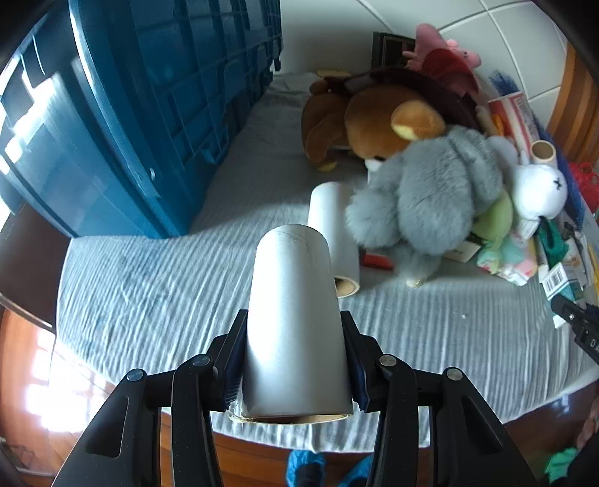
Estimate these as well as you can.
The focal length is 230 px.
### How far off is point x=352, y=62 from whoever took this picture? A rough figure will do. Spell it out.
fifty-seven centimetres

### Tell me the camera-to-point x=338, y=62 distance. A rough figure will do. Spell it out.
fifty-eight centimetres

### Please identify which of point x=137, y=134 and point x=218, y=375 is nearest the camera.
point x=218, y=375

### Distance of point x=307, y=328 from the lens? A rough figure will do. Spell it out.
nine centimetres

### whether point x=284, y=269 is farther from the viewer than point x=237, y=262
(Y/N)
N

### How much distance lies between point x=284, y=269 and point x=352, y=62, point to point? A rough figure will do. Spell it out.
eighty-five centimetres

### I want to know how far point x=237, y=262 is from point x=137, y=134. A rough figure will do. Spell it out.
sixteen centimetres

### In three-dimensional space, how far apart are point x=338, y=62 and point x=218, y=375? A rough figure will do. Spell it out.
ninety centimetres

